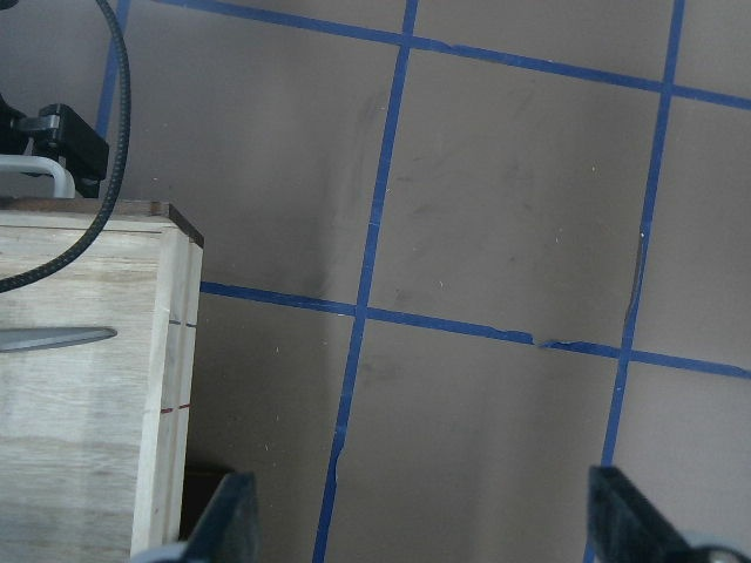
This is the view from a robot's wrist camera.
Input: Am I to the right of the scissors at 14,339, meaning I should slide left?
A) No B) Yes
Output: B) Yes
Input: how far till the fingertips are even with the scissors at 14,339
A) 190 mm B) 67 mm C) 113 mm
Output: A) 190 mm
